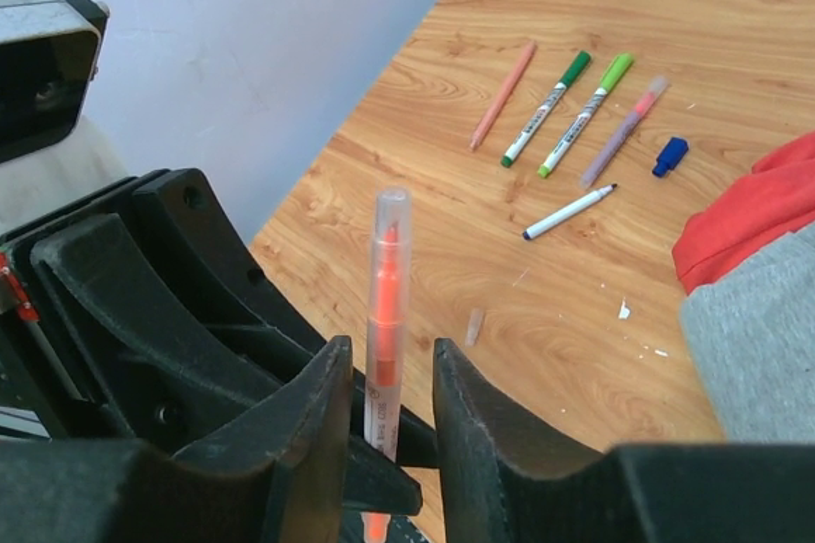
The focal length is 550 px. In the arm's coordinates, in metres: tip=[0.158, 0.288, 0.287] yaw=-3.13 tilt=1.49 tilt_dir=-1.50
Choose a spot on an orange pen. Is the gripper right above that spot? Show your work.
Orange pen: at (392, 242)
Where the gripper would land: (624, 519)
Gap right in the picture ≈ 0.023 m (measured in the arm's xy plane; from this camera angle, the point appears left of the landing spot)
Gap up in the picture ≈ 0.010 m
Picture right, in the arm's axes = (cos(yaw), sin(yaw)) = (cos(-3.13), sin(-3.13)) = (-1.000, -0.012)
Picture up, in the arm's axes = (-sin(yaw), cos(yaw)) = (0.012, -1.000)
Move = gap right × picture right + gap up × picture up = 0.023 × (-1.000, -0.012) + 0.010 × (0.012, -1.000) = (-0.023, -0.010) m
Goal = tip + move = (0.158, 0.288) + (-0.023, -0.010) = (0.135, 0.278) m
Length of the move = √((-0.023)² + (-0.010)²) = 0.025 m
Lined up (within 0.02 m)? 0.025 ≥ 0.02, so no
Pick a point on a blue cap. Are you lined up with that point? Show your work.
Blue cap: at (676, 148)
Where the gripper would land: (624, 519)
Gap right in the picture ≈ 0.104 m
Gap up in the picture ≈ 0.261 m
Picture right, in the arm's axes = (cos(yaw), sin(yaw)) = (cos(-3.13), sin(-3.13)) = (-1.000, -0.012)
Picture up, in the arm's axes = (-sin(yaw), cos(yaw)) = (0.012, -1.000)
Move = gap right × picture right + gap up × picture up = 0.104 × (-1.000, -0.012) + 0.261 × (0.012, -1.000) = (-0.101, -0.262) m
Goal = tip + move = (0.158, 0.288) + (-0.101, -0.262) = (0.057, 0.026) m
Length of the move = √((-0.101)² + (-0.262)²) = 0.281 m
Lined up (within 0.02 m)? 0.281 ≥ 0.02, so no
